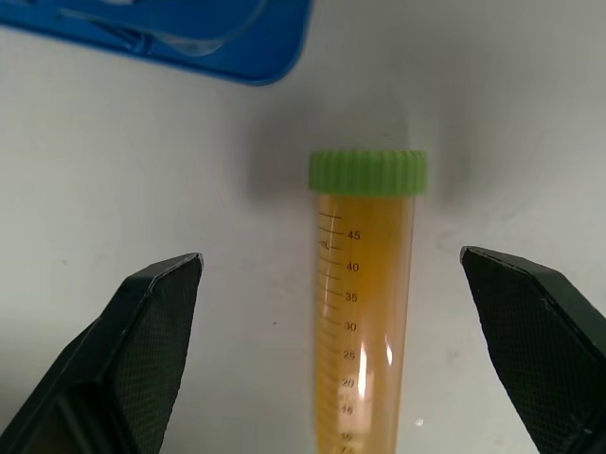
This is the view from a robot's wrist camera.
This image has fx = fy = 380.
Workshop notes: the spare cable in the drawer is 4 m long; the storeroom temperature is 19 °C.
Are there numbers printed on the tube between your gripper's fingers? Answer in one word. Yes
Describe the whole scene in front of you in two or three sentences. A capped tube with a printed scale and orange-yellow colouring lies between the two dark, textured fingers of my gripper. The surface behind it is pale and has a few small specks. Part of another plastic object shows at the top left.
What's the camera depth reading for the surface at (344, 246) in millimetres? 112 mm
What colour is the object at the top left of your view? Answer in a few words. Blue.
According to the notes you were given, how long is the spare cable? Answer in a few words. 4 m.
What's the z-distance of the surface at (244, 116) from the camera in millimetres? 126 mm
What's the camera's distance to the yellow tube at pixel (365, 312) in millimetres? 113 mm
